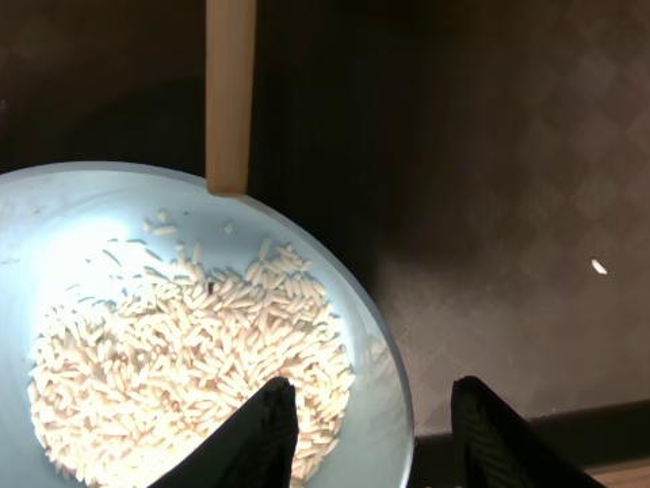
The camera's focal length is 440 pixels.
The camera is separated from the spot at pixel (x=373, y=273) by 0.14 metres.
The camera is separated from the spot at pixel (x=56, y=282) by 0.13 metres.
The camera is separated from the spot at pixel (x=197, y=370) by 0.13 metres.
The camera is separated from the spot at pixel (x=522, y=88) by 0.12 metres.
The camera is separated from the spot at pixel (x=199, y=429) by 0.13 metres.
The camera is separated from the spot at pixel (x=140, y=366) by 0.13 metres.
